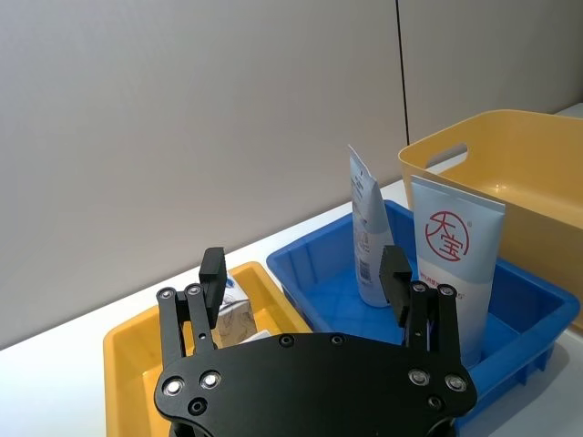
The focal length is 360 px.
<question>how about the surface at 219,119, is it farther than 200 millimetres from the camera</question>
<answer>yes</answer>
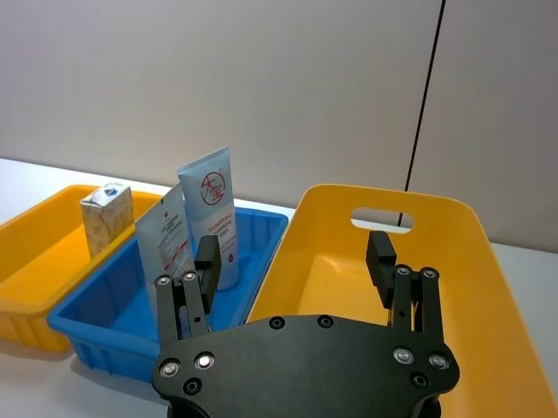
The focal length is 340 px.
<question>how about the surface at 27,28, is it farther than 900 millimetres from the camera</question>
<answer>no</answer>
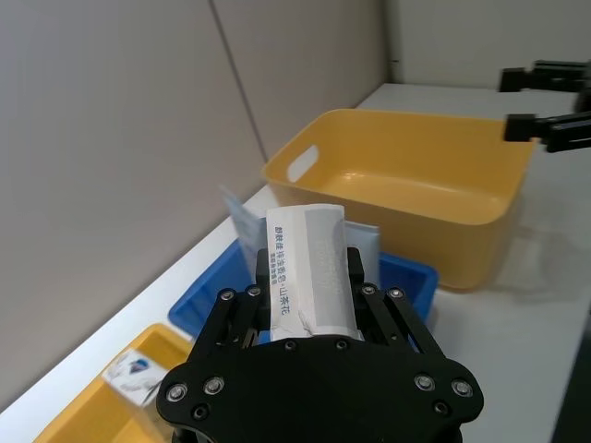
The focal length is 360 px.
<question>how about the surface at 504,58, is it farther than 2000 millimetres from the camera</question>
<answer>no</answer>
